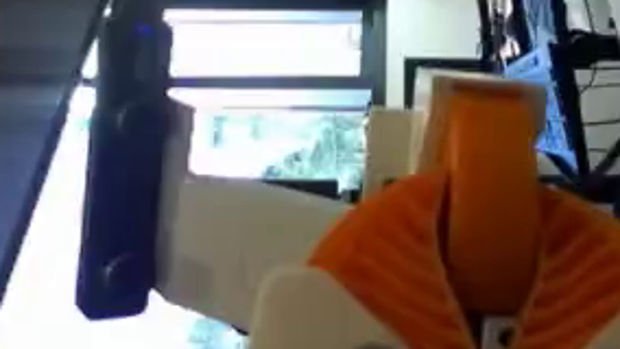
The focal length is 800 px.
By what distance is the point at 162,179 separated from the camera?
0.37m

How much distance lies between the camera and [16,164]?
3299mm

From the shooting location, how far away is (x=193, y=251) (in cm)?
36.9

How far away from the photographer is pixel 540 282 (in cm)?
13.3

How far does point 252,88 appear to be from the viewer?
12.588ft

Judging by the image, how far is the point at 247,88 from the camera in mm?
3839

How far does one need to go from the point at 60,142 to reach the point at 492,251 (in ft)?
11.16

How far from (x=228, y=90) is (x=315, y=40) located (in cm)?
48.0

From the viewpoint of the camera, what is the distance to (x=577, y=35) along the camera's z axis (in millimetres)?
960

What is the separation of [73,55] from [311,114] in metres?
1.03

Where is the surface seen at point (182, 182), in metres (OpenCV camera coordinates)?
(-0.054, 0.003, 0.371)

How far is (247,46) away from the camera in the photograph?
393.0 cm

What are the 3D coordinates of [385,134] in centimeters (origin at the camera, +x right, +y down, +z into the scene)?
(3.1, -1.6, 32.2)

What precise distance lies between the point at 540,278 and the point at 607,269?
1.2cm

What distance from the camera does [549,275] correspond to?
133 mm

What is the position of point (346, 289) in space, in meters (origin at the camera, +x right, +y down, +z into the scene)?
(0.006, 0.018, 0.131)

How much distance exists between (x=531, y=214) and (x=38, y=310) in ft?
10.29

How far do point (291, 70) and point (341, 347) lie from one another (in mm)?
3762
